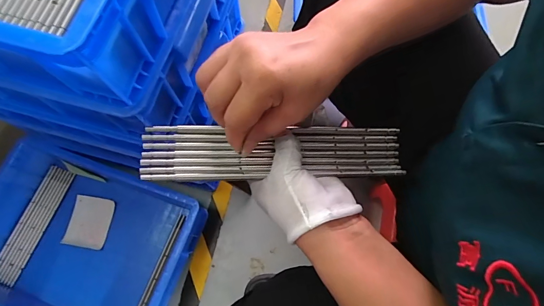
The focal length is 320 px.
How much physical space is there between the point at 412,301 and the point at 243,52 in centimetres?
22.6

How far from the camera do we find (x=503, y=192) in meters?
0.182

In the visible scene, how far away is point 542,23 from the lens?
0.658 ft

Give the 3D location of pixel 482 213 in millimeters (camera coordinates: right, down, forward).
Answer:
(125, 36, 193)

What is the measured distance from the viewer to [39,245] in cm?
67.8

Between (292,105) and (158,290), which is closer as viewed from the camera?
(292,105)

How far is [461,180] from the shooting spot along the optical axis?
22.3 cm

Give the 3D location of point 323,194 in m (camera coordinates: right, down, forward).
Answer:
(0.043, 0.034, 0.269)

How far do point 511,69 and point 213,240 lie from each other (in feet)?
1.966

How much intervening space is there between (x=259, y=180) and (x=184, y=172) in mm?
68

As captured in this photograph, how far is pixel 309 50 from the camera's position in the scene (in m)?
0.251

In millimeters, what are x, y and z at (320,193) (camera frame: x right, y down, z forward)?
(40, 34, 266)

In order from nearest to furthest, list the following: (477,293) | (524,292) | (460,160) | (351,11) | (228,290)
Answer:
(524,292), (477,293), (460,160), (351,11), (228,290)

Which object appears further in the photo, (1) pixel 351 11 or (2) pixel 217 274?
(2) pixel 217 274

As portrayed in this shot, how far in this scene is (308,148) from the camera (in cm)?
32.3

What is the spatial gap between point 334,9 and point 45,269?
740 millimetres

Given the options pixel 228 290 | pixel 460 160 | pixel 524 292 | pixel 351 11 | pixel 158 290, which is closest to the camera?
pixel 524 292

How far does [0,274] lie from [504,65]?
88.8 cm

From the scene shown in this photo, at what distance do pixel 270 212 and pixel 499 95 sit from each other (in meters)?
0.189

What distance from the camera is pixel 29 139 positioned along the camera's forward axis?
25.45 inches

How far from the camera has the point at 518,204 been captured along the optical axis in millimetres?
171

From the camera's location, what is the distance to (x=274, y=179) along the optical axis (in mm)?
278

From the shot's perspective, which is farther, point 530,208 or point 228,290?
point 228,290
